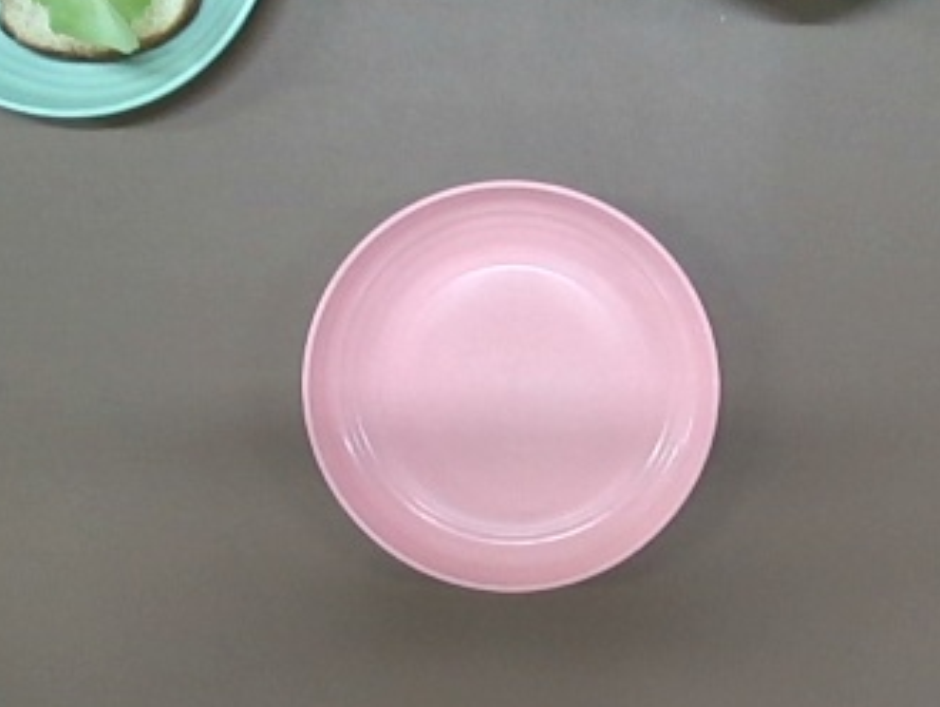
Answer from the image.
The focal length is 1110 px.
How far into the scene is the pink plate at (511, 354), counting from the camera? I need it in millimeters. 543
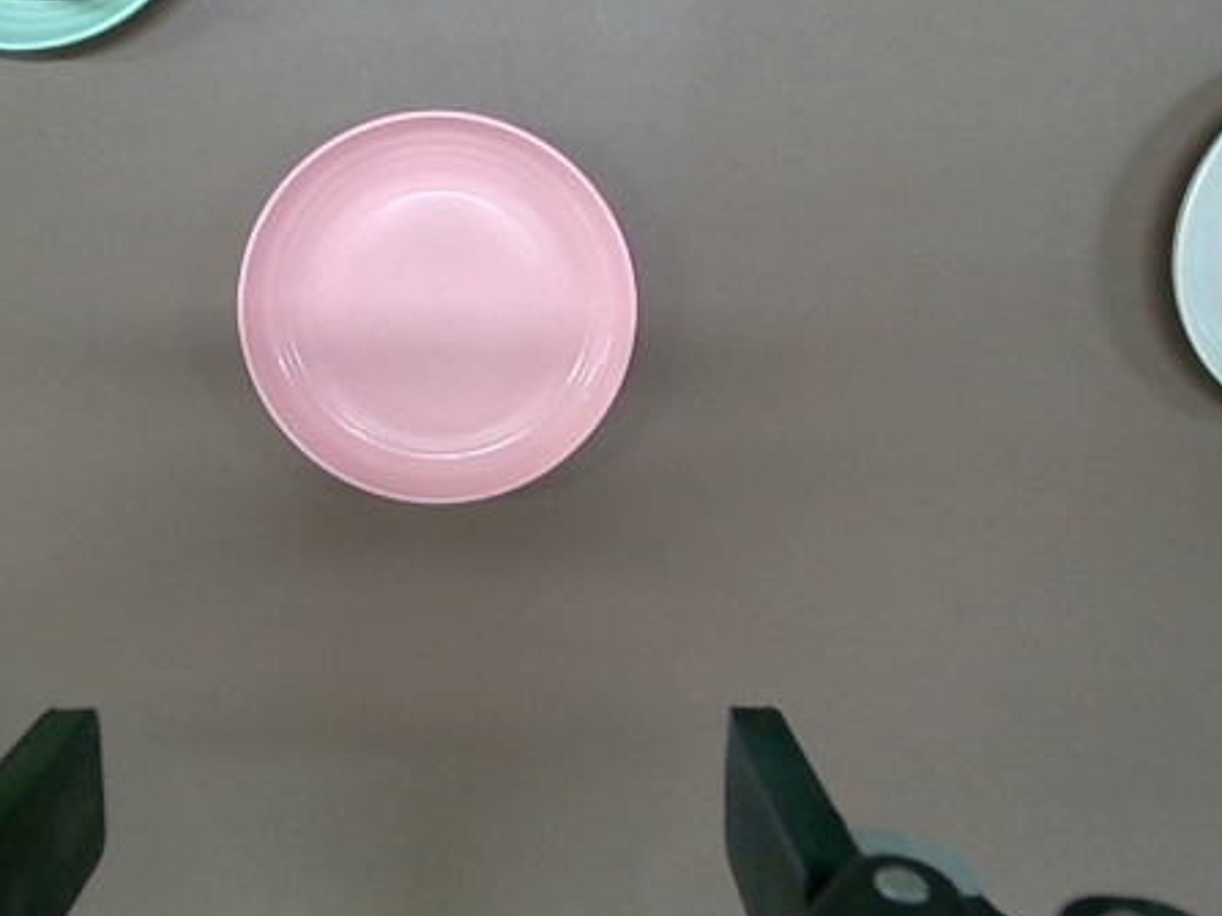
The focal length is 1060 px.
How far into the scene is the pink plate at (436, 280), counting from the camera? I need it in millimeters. 545
